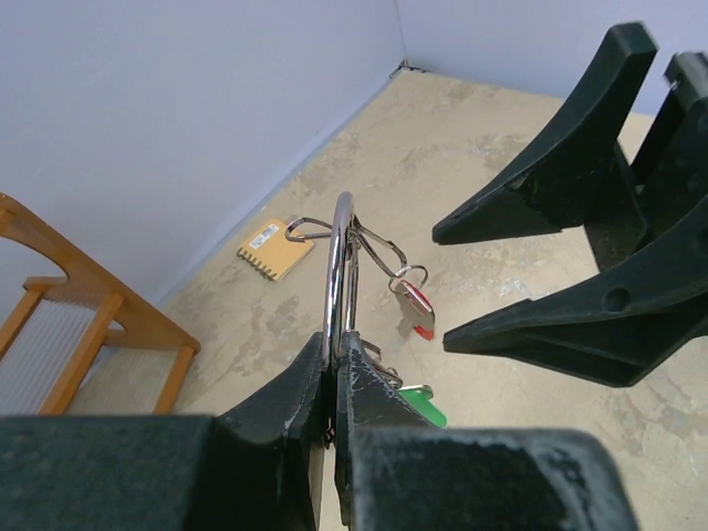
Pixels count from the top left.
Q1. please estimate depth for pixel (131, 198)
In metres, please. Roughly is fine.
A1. Depth: 0.60 metres.

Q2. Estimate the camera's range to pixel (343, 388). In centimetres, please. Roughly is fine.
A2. The camera is 9 centimetres from pixel (343, 388).

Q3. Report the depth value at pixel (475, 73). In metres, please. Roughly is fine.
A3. Looks like 0.81 metres.

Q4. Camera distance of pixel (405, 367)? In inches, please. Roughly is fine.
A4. I'd say 20 inches.

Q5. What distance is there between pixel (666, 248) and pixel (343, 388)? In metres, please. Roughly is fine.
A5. Looks like 0.10 metres.

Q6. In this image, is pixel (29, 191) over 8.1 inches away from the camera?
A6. Yep

